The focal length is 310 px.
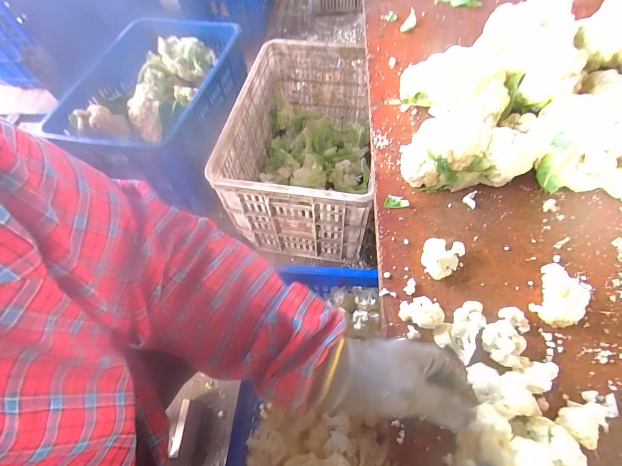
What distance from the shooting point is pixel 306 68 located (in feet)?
3.000

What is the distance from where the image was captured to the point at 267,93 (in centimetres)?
88.9

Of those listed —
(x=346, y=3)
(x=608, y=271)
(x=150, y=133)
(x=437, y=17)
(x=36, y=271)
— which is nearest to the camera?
(x=36, y=271)

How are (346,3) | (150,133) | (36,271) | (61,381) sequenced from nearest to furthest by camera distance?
(36,271)
(61,381)
(150,133)
(346,3)

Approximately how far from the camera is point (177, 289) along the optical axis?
0.268 m

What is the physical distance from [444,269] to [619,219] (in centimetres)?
28.5

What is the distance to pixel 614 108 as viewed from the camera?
1.508 ft

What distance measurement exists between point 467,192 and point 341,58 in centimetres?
59.1

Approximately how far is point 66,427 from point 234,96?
0.914 m

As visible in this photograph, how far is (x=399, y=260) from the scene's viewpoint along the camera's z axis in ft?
1.423

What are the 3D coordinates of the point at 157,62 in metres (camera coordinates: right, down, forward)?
(-0.453, -0.505, 0.915)

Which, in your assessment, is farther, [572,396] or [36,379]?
[572,396]

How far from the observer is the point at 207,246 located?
0.285 m

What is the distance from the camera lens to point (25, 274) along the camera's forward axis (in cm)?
16.2

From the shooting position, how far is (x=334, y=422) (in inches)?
16.64

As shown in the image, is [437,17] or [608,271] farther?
[437,17]

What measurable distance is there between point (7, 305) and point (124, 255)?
8.7cm

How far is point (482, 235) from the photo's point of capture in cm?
44.9

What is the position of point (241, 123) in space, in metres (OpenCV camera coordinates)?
(-0.166, -0.260, 0.733)

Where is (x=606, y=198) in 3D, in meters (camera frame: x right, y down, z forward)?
(0.445, -0.052, 0.466)

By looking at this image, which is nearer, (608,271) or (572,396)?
(572,396)

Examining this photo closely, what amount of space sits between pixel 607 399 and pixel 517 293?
0.132 metres
